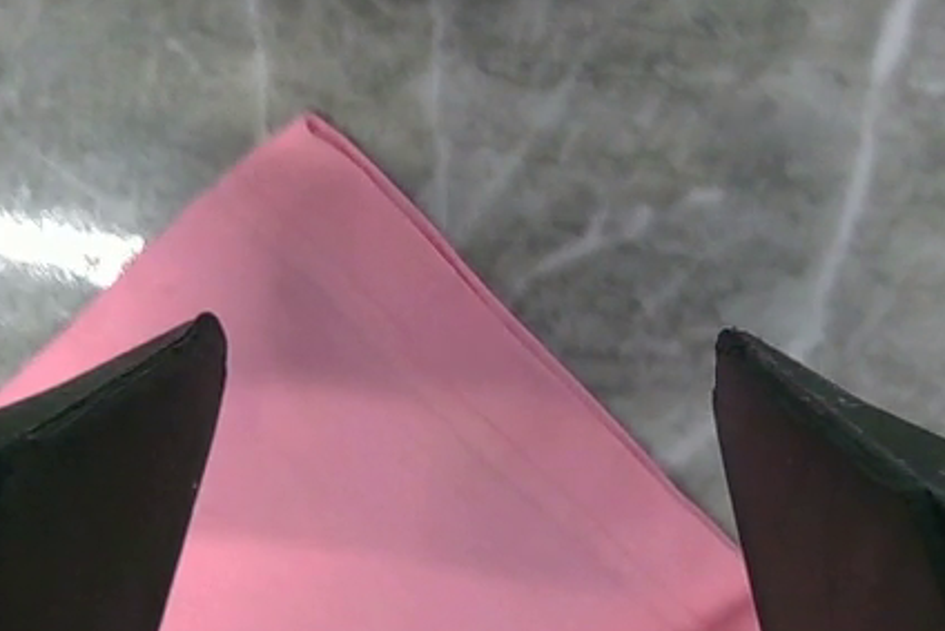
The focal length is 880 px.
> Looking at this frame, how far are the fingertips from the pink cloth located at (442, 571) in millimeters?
77
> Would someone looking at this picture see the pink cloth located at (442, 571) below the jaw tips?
yes
